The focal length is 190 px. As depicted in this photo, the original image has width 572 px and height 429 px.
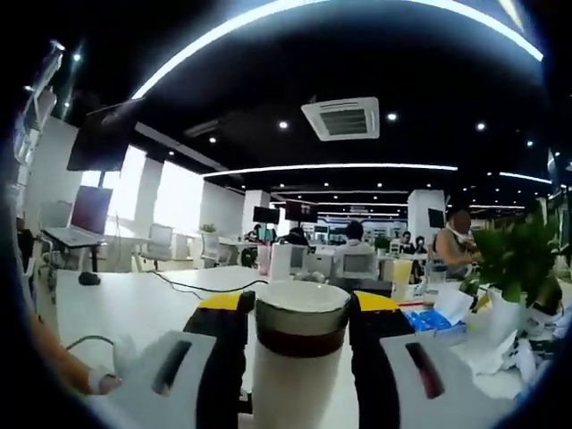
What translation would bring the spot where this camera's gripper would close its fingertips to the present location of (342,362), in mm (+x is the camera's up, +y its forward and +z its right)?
(-259, 153, 85)

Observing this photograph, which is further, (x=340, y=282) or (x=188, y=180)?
(x=188, y=180)

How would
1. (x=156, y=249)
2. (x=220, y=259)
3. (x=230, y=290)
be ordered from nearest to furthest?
(x=230, y=290) < (x=156, y=249) < (x=220, y=259)

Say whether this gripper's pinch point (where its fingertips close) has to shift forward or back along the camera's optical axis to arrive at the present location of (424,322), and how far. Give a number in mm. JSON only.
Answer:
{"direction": "forward", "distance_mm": 189}

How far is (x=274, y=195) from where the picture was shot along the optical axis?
6.712m

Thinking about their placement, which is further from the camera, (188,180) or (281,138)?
(188,180)

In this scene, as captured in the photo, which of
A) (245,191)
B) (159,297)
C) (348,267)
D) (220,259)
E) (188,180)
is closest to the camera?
(159,297)

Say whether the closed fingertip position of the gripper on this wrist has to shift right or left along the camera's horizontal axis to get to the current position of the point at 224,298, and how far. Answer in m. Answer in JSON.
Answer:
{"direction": "left", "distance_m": 0.051}

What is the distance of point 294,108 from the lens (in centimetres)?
272.5

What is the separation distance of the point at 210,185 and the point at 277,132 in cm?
334.1

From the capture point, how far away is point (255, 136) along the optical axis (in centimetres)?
369.7

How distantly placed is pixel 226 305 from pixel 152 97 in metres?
3.830

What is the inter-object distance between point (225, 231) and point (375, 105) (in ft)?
18.544

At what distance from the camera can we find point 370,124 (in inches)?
94.90

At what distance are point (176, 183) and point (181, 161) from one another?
2.206 ft

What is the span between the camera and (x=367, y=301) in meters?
0.087

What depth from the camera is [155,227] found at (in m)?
2.514

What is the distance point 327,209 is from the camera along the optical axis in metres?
6.093

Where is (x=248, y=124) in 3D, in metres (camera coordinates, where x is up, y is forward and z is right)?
(1.599, 3.265, -0.892)

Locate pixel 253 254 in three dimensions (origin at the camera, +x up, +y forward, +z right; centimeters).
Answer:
(-95.2, 378.3, -88.3)

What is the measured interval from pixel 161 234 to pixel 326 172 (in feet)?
14.291

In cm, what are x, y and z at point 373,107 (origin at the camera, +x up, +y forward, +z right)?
(129.8, 202.8, 99.4)

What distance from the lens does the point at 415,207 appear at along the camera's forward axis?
16.291ft

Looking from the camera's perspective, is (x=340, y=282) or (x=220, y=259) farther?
(x=220, y=259)

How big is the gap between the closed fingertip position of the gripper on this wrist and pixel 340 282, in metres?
0.844

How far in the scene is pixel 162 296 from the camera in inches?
18.29

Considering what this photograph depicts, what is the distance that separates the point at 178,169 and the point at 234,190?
7.809 feet
